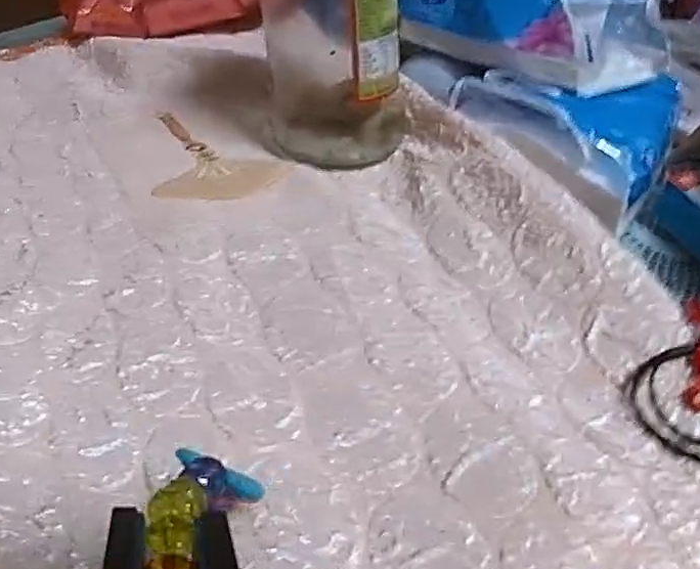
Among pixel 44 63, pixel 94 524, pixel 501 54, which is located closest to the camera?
pixel 94 524

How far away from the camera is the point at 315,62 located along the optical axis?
29.5cm

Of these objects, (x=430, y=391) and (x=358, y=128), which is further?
(x=358, y=128)

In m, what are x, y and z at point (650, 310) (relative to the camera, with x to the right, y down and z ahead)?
(0.119, 0.006, 0.225)

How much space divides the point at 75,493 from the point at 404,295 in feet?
0.46

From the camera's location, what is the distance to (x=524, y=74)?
11.69 inches

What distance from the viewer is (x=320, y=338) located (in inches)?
8.93

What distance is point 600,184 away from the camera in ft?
0.91

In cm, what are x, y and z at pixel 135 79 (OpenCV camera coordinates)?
(-14.0, -14.7, 40.4)

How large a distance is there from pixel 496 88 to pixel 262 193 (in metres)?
0.13

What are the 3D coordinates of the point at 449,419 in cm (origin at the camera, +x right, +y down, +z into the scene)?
(3.4, 4.2, 20.1)

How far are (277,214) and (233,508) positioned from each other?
149mm

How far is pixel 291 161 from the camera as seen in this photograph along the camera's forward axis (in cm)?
32.3

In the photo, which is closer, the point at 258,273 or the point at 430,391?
the point at 430,391

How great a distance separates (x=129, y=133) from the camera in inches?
13.76

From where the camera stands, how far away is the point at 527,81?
29.4 cm

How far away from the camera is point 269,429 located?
0.640 ft

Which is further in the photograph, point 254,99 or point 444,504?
point 254,99

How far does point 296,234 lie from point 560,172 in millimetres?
129

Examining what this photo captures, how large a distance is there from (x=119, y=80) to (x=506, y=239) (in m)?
0.29

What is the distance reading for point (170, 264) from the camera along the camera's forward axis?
25.5 centimetres

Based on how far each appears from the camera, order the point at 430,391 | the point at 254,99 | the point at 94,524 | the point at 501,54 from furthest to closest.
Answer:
1. the point at 254,99
2. the point at 501,54
3. the point at 430,391
4. the point at 94,524

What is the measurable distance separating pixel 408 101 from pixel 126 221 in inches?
6.36
